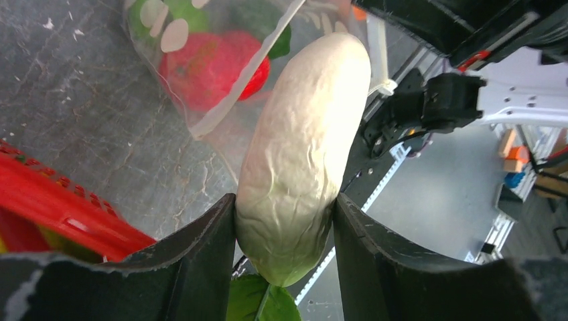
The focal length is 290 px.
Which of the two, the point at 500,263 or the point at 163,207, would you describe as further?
the point at 163,207

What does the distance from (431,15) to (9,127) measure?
0.388 meters

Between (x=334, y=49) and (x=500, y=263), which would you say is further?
(x=334, y=49)

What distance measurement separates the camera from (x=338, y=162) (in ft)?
0.414

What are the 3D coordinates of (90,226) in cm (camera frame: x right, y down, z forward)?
(-8.5, 2.8, 12.3)

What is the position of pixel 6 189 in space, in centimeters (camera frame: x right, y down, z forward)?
(-10.6, 1.1, 10.8)

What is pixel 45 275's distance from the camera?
3.3 cm

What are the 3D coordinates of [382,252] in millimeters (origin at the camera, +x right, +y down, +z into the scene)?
(24, 23, 73)

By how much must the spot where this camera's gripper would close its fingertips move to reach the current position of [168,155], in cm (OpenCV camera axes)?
(-14.8, -2.6, 21.0)

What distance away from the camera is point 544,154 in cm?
91.9

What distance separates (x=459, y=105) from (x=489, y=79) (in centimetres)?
5.8

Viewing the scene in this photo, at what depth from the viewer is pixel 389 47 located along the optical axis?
0.543 m

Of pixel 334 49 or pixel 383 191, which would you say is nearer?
pixel 334 49

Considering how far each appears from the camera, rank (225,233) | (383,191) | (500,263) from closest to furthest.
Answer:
(500,263)
(225,233)
(383,191)

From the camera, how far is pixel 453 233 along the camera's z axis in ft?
2.215

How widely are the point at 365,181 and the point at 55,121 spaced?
1.471ft

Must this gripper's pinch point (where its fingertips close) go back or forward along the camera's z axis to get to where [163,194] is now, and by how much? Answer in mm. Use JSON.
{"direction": "forward", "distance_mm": 209}

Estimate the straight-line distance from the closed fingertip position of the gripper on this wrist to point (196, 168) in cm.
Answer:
25.7

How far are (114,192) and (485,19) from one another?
14.99 inches

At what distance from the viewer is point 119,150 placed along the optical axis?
1.093 feet

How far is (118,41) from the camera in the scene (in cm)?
32.7

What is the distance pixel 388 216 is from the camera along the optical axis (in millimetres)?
559

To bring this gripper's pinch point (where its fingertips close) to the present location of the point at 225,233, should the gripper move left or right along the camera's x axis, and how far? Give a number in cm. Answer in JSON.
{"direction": "left", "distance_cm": 2.2}

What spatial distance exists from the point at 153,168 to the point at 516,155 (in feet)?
2.804

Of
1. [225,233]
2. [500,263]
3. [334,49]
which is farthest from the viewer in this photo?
[334,49]

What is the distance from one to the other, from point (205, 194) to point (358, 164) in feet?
0.883

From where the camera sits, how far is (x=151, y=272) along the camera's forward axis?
5.0 cm
